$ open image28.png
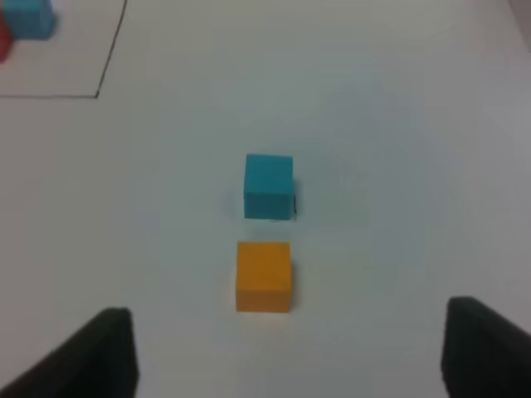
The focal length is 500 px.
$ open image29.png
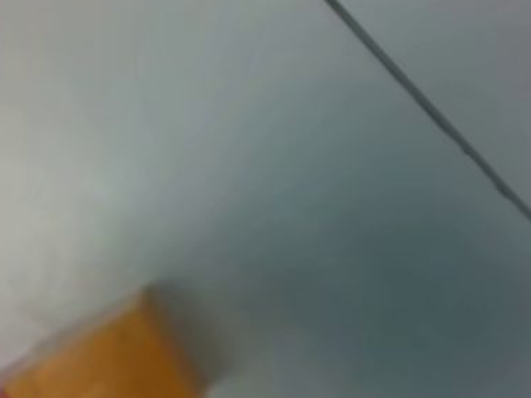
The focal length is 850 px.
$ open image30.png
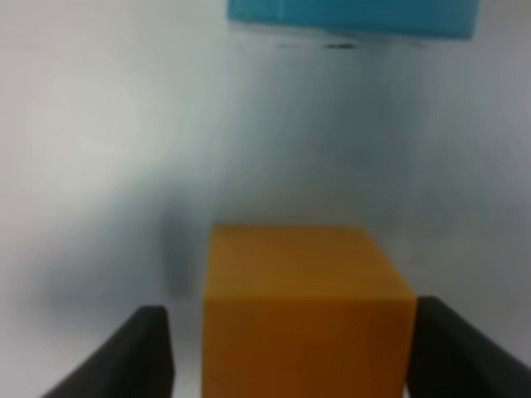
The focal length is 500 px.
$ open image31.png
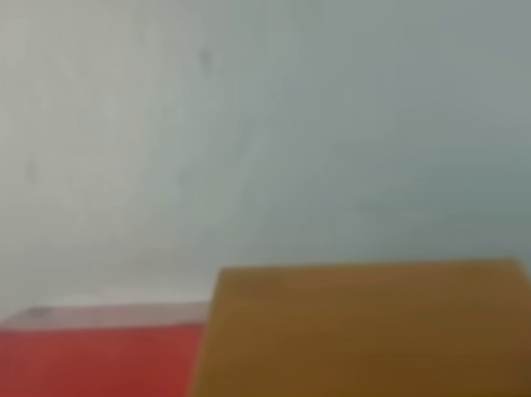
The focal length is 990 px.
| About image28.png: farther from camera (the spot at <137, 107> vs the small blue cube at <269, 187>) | The spot at <137, 107>. |
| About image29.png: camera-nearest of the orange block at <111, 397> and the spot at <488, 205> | The orange block at <111, 397>. |
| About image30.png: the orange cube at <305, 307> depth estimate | 9 centimetres. |
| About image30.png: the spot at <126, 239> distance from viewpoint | 13 centimetres. |
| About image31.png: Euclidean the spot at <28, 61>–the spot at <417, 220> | 9 centimetres. |
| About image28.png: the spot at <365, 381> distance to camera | 36 centimetres. |
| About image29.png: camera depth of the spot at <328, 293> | 27 centimetres. |
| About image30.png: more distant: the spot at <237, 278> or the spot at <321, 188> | The spot at <321, 188>. |
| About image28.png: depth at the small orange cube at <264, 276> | 37 centimetres. |
